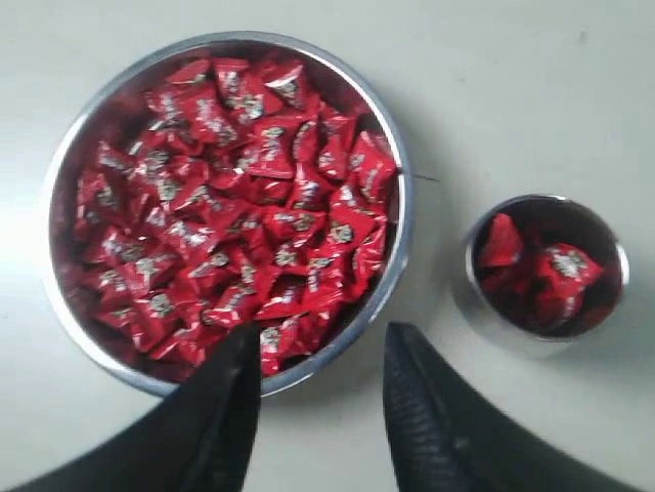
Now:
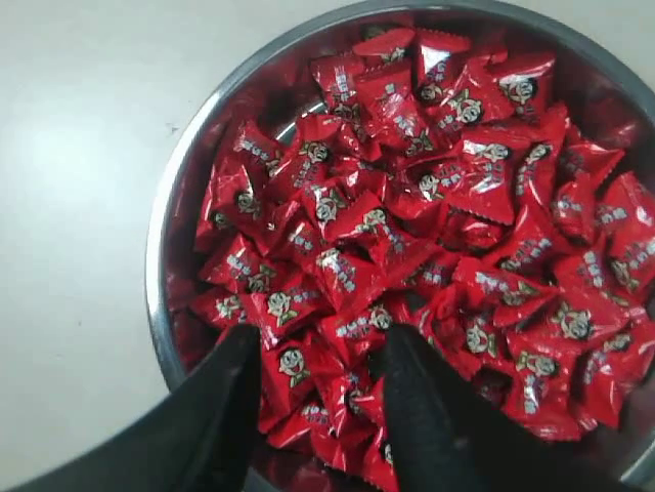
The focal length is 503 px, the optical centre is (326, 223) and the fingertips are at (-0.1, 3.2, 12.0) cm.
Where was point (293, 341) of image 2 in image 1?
[160, 289]
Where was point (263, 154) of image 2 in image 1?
[119, 165]
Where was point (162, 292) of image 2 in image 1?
[56, 275]
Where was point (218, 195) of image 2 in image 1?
[86, 198]
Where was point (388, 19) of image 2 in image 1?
[191, 55]
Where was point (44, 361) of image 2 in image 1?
out of view
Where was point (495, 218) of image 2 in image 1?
[282, 176]
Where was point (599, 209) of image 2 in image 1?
[349, 158]
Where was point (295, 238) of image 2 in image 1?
[151, 219]
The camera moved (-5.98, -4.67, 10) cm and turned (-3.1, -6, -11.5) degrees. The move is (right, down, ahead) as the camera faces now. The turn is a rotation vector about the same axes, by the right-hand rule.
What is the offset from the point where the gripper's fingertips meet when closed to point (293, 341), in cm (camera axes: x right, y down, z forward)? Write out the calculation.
In image 1: (160, 289)
Lens distortion: small
Without the rotation = (160, 289) rotated by (3.1, 6, 11.5) degrees = (210, 232)
Parallax in y = 232 - 341 = -109 px
Pixels from centre = 232 - 223 = 9 px
Depth = (focal length * move down - pixels from centre * move ahead) / parallax = (503 * (-4.67) - 9 * 10) / (-109) = (-2349.01 - 90) / (-109) = -2439.01 / (-109) = 22.4 cm
Right of the camera = (x - centre x) * depth / focal length = (293 - 326) * 22.4 / 503 = -1.5 cm
Down from the camera = (y - centre y) * depth / focal length = (341 - 223) * 22.4 / 503 = 5.3 cm
Offset = (right, down, depth) - fingertips = (-1.5, 5.3, 22.4) - (-0.1, 3.2, 12.0) = (-1.4, 2.1, 10.4) cm
Would closing now pinch that exact spot? no
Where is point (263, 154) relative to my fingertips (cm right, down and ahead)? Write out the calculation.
In image 1: (119, 165)
Lens distortion: small
Without the rotation = (119, 165) rotated by (3.1, 6, 11.5) degrees = (194, 106)
Parallax in x = 194 - 263 = -69 px
Pixels from centre = 194 - 326 = -132 px
Depth = (focal length * move right - pixels from centre * move ahead) / parallax = (503 * (-5.98) - (-132) * 10) / (-69) = (-3007.94 - (-1320)) / (-69) = -1687.94 / (-69) = 24.5 cm
Right of the camera = (x - centre x) * depth / focal length = (263 - 326) * 24.5 / 503 = -3.1 cm
Down from the camera = (y - centre y) * depth / focal length = (154 - 223) * 24.5 / 503 = -3.4 cm
Offset = (right, down, depth) - fingertips = (-3.1, -3.4, 24.5) - (-0.1, 3.2, 12.0) = (-3.0, -6.6, 12.5) cm
Would closing now pinch that exact spot? no
